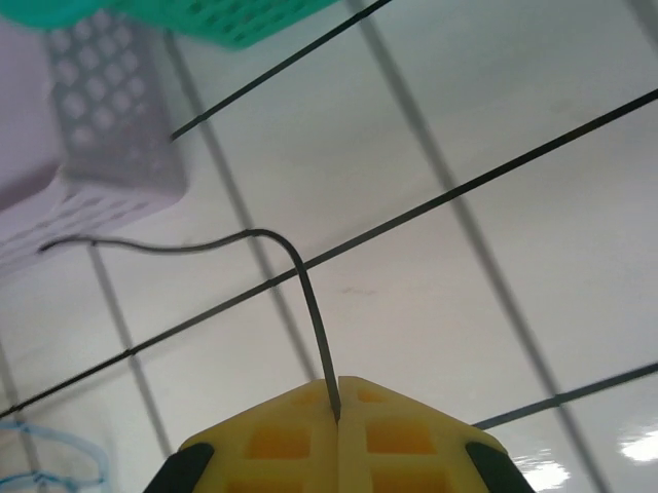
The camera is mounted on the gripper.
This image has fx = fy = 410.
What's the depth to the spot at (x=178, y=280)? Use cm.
Approximately 22.7 cm.

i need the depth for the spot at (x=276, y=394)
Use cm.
Roughly 21.0 cm.

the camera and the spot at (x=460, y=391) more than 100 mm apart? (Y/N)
Y

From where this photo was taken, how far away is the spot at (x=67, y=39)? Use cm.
Somewhere near 16.1 cm.

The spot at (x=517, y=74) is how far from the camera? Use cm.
I'd say 17.9 cm.

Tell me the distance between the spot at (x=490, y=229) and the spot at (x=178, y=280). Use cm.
~16.5 cm

